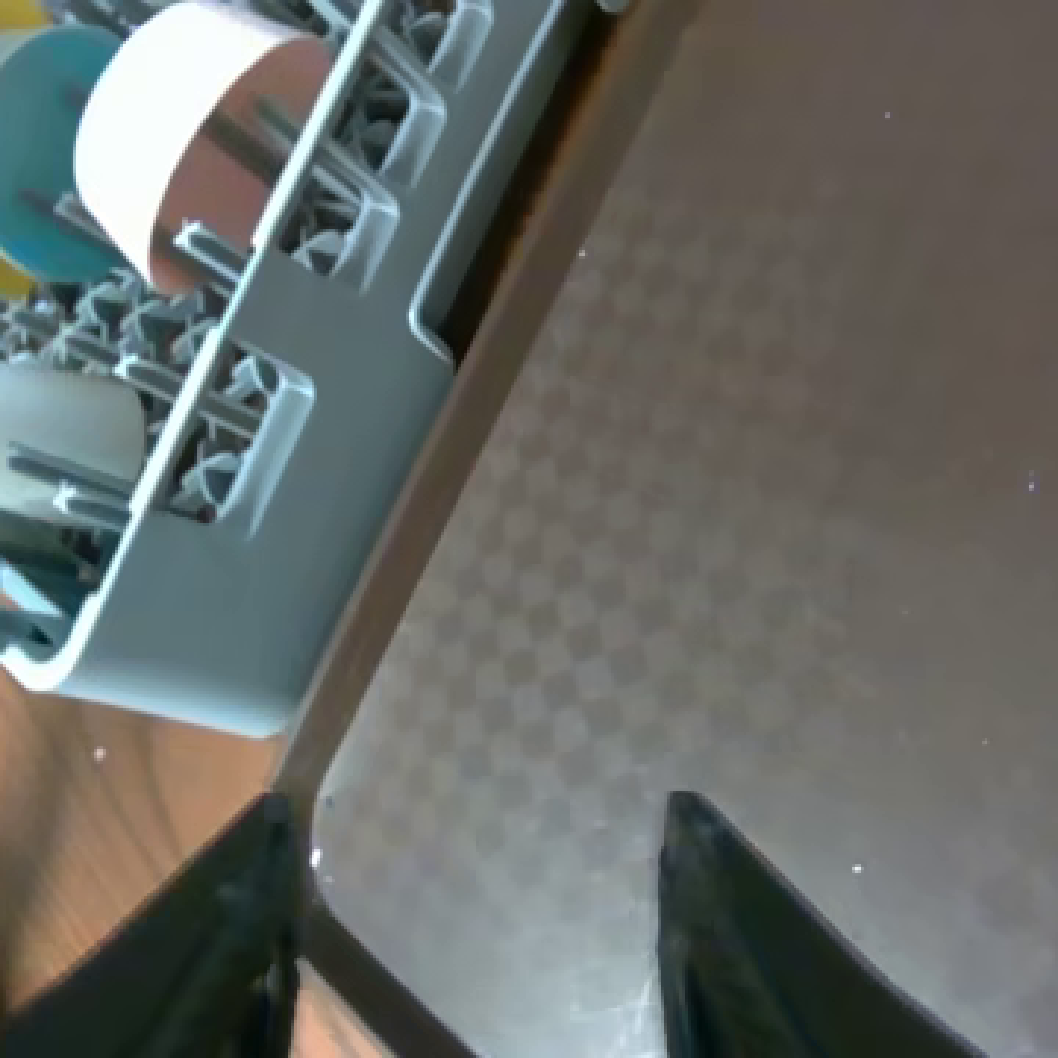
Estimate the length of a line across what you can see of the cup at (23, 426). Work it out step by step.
Actual size ≈ 6.1 cm
Edge pixels: (12, 509), (32, 369)
Size in the image = √((32 - 12)² + (509 - 369)²) = 141 px
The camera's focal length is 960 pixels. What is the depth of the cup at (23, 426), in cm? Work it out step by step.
Distance from the camera = focal length · actual size / size in the image = 960 · 6.1 / 141 = 41.5 cm
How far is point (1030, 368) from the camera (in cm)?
25.1
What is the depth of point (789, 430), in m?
0.29
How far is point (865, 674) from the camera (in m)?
0.26
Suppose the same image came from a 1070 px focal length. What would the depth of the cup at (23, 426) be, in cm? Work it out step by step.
Distance from the camera = focal length · actual size / size in the image = 1070 · 6.1 / 141 = 46.3 cm
